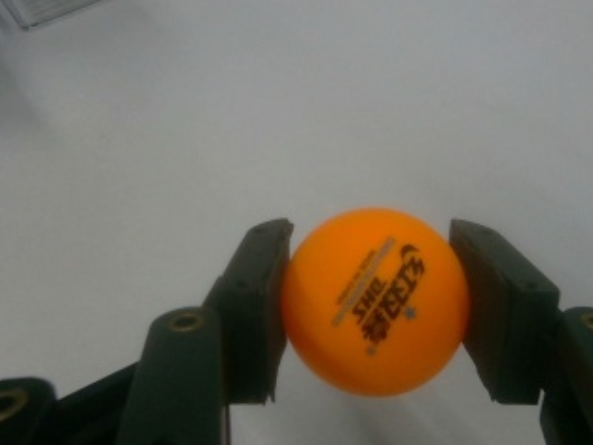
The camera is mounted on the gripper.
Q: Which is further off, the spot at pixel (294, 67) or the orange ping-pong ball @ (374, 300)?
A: the spot at pixel (294, 67)
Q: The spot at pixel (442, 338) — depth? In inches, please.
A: around 3 inches
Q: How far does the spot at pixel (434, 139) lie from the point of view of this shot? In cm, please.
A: around 20 centimeters
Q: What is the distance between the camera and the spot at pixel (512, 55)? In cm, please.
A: around 23 centimeters
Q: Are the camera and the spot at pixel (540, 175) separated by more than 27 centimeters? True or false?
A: false
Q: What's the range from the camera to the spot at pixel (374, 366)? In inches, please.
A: around 3 inches
